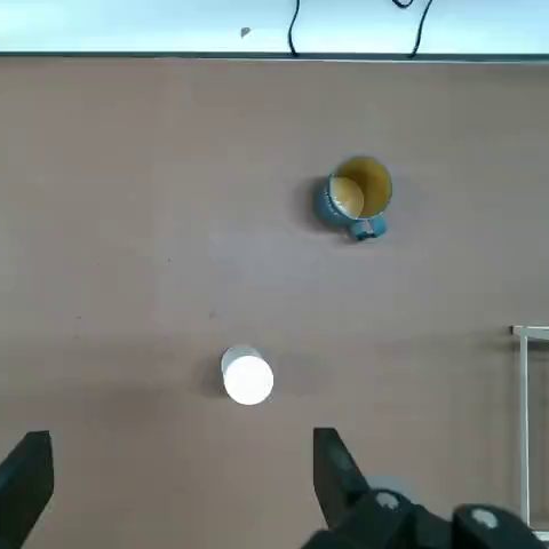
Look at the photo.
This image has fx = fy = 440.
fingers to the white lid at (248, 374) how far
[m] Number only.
0.380

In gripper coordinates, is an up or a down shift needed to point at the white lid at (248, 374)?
down

